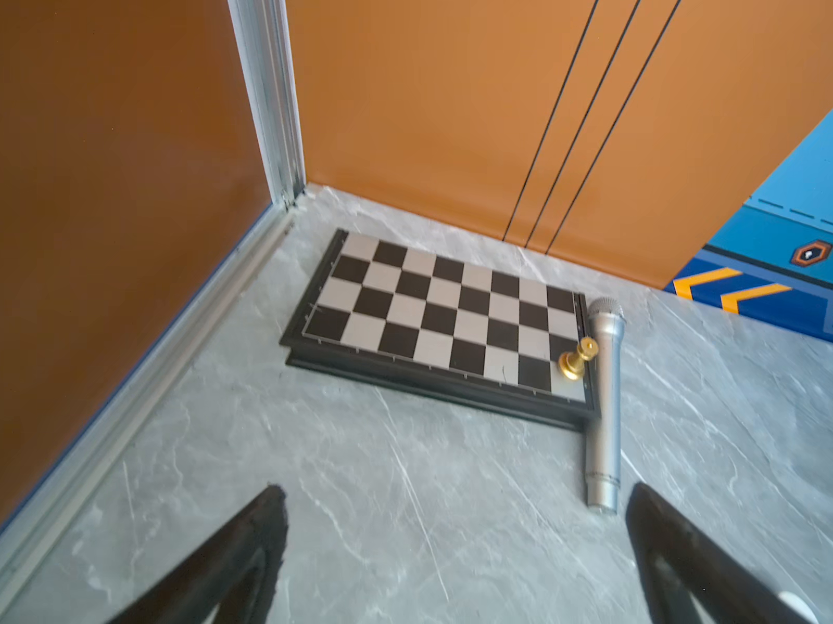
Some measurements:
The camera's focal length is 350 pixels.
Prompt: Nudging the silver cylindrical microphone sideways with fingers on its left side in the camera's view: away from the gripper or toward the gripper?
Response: away from the gripper

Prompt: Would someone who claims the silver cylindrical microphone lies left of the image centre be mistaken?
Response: yes

